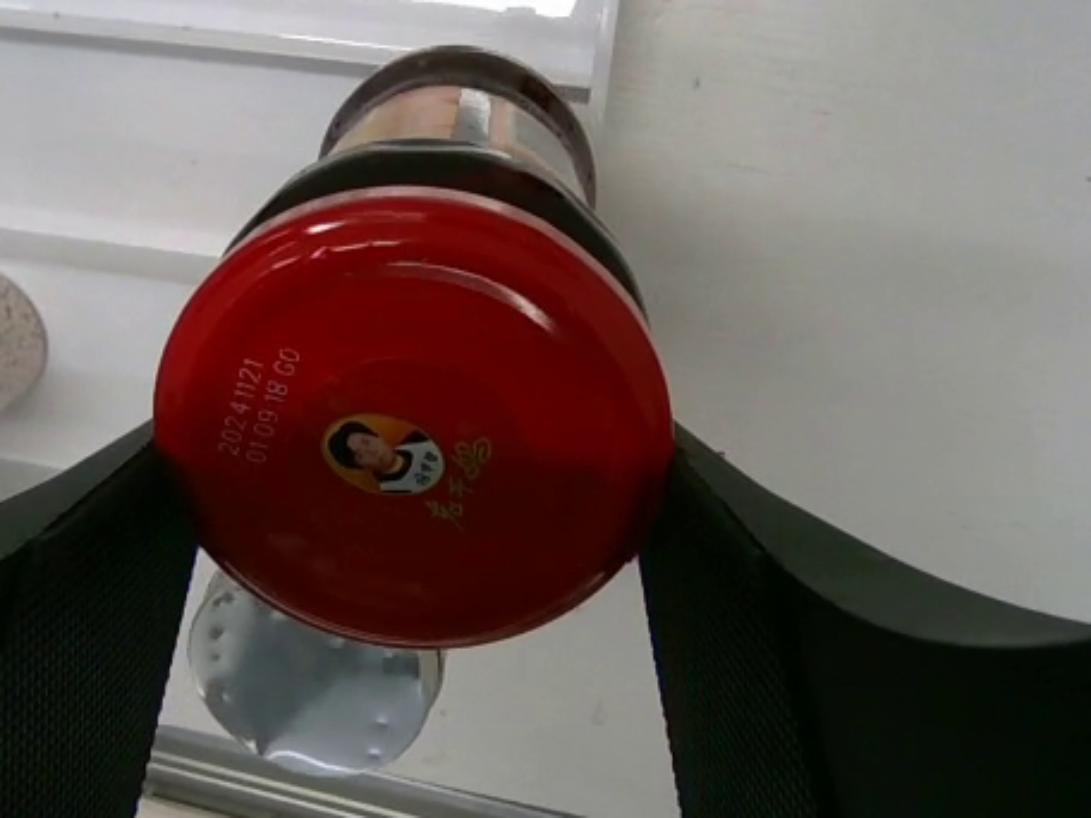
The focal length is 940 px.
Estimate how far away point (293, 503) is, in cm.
12.3
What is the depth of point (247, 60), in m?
0.318
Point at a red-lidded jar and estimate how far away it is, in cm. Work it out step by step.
Location: (415, 410)
Edges: (159, 442), (633, 289)
Size in the image = sqrt((633 - 159)^2 + (442 - 289)^2) = 498 px
True size: about 6.4 cm
Distance = focal length * true size / size in the image = 940 * 6.4 / 498 = 12.1 cm
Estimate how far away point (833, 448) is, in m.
0.335
